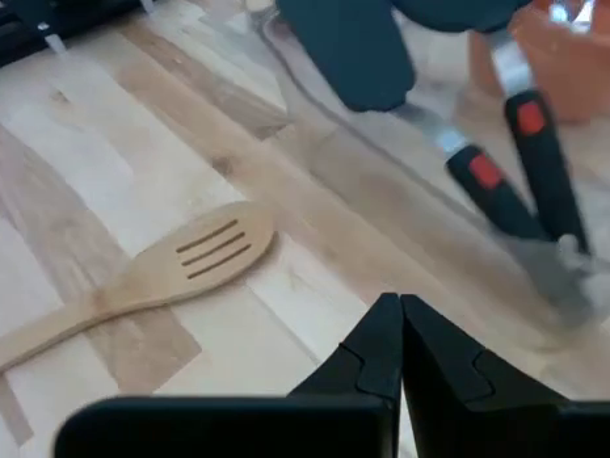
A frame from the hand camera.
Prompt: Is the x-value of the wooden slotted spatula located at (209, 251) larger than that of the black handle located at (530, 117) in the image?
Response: no

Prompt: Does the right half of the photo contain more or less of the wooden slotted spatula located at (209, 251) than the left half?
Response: less

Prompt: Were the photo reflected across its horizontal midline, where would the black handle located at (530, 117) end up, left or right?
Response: right

